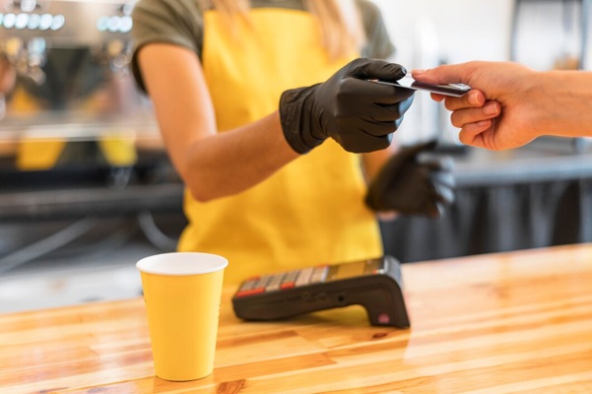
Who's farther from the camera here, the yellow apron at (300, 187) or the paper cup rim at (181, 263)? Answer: the yellow apron
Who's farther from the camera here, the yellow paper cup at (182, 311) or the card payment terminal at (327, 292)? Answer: the card payment terminal
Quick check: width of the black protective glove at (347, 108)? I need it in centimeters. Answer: about 8.6 centimeters
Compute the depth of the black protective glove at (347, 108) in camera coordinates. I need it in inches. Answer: about 46.7 inches
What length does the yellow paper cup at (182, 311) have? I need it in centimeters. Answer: about 12.2 centimeters
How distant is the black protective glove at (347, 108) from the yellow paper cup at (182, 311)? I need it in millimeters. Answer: about 270 millimeters
